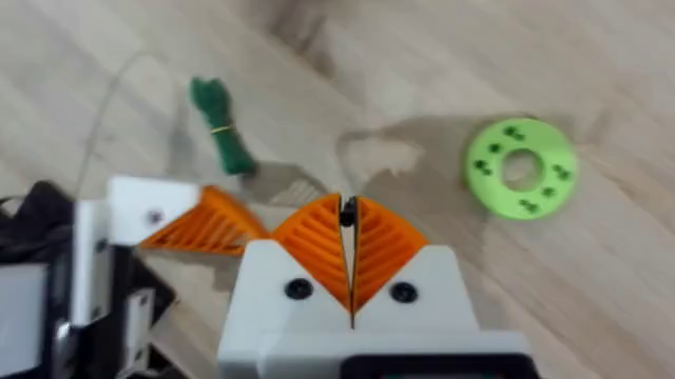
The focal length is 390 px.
Input: Of the spot at pixel <61, 338> and the green vegetable at <222, 124>, is the latter farther from the camera? Answer yes or no.
Output: yes
Input: What's the distance between the green vegetable at <222, 124> and the spot at pixel <59, 353>? (in centimetres) Round it. Write numbers in words.
Output: twenty-two centimetres
Input: Who is nearer to the camera, the spot at pixel <446, 148> or the spot at pixel <36, 84>?
Output: the spot at pixel <446, 148>
Input: Hey, which is nearer the camera, the spot at pixel <38, 106> or the spot at pixel <561, 278>?
Output: the spot at pixel <561, 278>
Input: Report the depth value at the spot at pixel <597, 117>. (in centimetres) Round it. Write numbers in words.
Output: thirty-four centimetres
